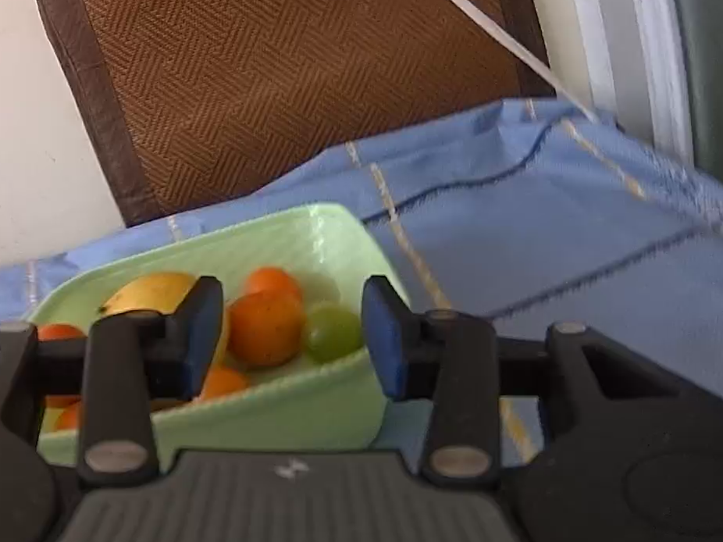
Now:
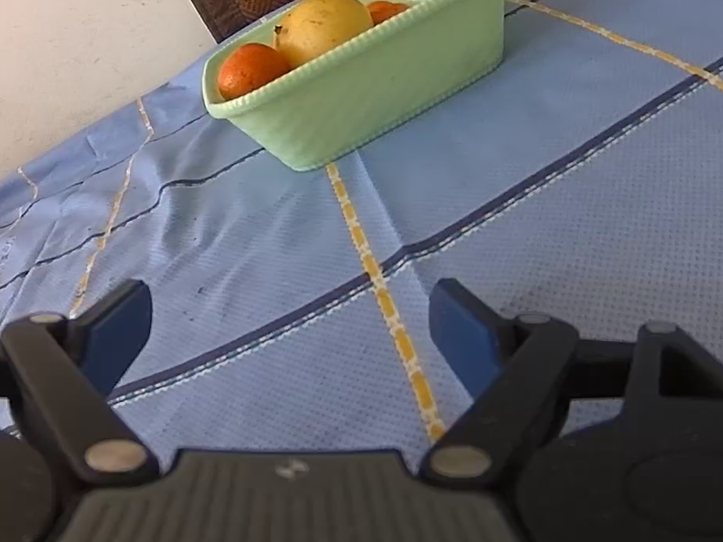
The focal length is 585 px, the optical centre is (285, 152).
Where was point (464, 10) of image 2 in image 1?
[305, 405]
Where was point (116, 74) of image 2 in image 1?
[15, 227]
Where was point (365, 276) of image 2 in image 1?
out of view
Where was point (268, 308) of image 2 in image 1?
out of view
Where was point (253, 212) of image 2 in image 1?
hidden
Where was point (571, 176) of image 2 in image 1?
out of view
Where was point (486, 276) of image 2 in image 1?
out of view
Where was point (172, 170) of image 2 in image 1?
out of view
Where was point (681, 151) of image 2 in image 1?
out of view
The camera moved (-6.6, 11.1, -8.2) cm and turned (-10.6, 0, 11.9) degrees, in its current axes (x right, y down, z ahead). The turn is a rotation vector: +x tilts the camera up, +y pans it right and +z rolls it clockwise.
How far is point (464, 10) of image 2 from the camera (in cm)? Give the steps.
Match in image 1: (305, 405)
Lens distortion: too large to triangulate
Depth by eye ≈ 26.3 cm
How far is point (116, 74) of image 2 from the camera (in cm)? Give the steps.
Match in image 1: (15, 227)
Lens distortion: too large to triangulate
Depth by eye ≈ 59.9 cm
